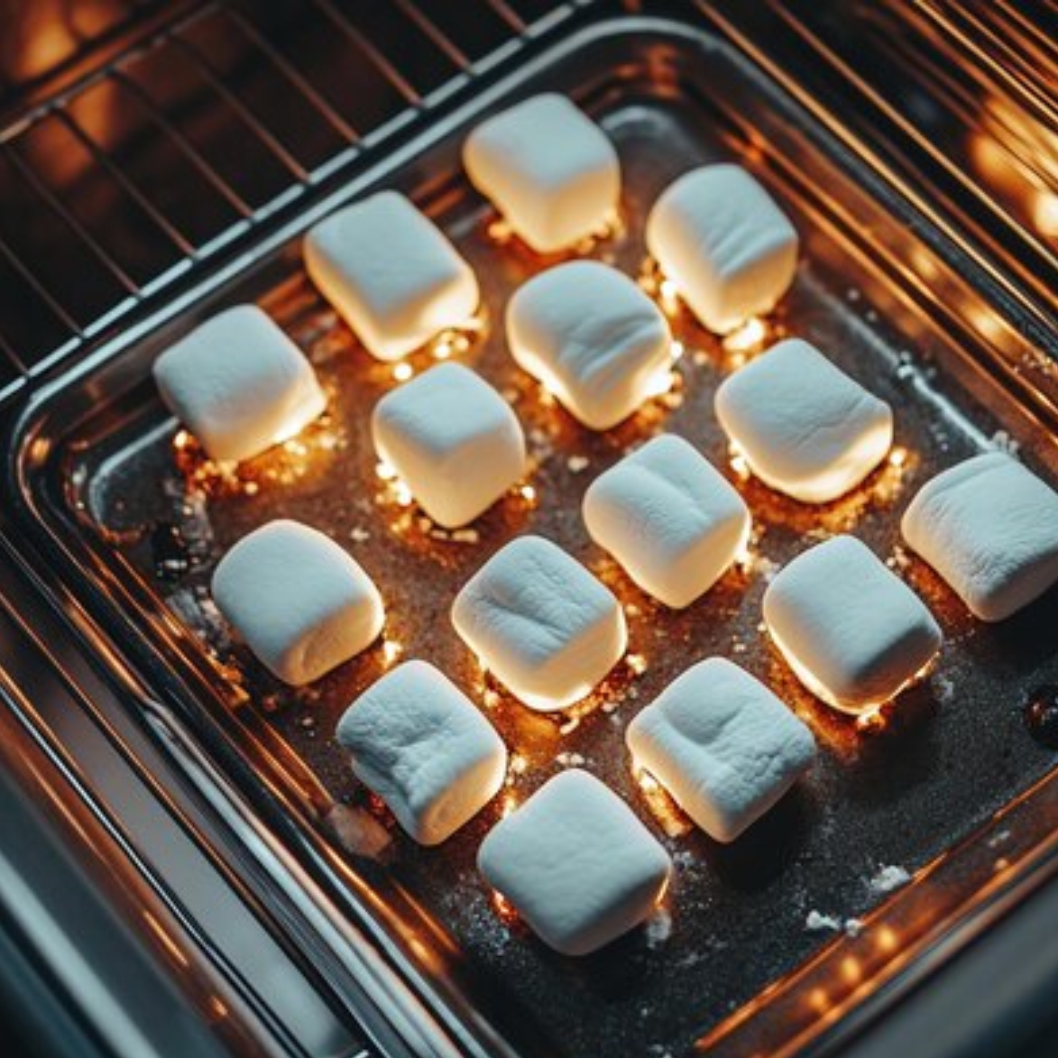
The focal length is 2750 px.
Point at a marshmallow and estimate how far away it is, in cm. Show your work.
Pixel: (575, 864)
Opposite edges: (501, 821), (653, 910)
Span in the image = √((653 - 501)² + (910 - 821)²) = 176 px
True span ≈ 2.8 cm
Depth = focal length · true span / span in the image = 2750 · 2.8 / 176 = 43.7 cm
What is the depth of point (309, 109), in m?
0.511
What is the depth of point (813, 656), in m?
0.453
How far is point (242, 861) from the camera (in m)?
0.447
